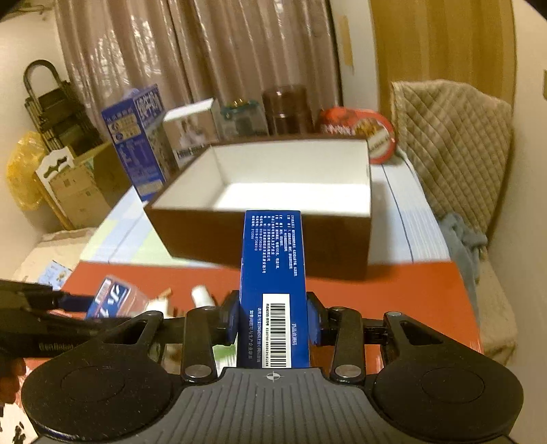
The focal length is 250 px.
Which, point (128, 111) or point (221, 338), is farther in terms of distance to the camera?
point (128, 111)

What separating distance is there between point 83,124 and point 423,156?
221.9cm

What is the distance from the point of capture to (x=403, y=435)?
33 millimetres

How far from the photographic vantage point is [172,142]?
60.3cm

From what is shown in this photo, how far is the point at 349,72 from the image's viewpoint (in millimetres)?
915

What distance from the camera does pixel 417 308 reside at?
0.963 ft

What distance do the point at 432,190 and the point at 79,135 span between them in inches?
87.46

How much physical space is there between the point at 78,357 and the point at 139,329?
29 millimetres

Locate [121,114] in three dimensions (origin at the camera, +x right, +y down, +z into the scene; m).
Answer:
(-0.352, -0.284, 0.468)

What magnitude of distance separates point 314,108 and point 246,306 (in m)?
1.543

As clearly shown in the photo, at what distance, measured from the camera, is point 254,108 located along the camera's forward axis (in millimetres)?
577

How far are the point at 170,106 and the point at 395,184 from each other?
4.968 feet

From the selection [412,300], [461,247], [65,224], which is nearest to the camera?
[412,300]

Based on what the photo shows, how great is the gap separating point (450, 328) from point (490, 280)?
22.30 inches

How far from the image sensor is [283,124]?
21.89 inches

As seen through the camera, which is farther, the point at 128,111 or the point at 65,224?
the point at 65,224

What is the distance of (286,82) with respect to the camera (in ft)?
4.119

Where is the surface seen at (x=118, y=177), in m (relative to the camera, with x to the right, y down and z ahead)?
(-0.851, -0.329, 1.202)

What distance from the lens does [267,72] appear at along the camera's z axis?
1.241 metres

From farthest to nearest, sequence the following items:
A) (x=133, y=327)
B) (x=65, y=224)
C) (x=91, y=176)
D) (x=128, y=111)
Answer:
(x=65, y=224) > (x=91, y=176) > (x=128, y=111) > (x=133, y=327)

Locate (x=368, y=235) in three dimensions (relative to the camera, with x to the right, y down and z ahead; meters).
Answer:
(0.111, -0.001, 0.282)

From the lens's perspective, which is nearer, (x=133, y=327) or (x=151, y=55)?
(x=133, y=327)

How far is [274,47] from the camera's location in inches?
44.49
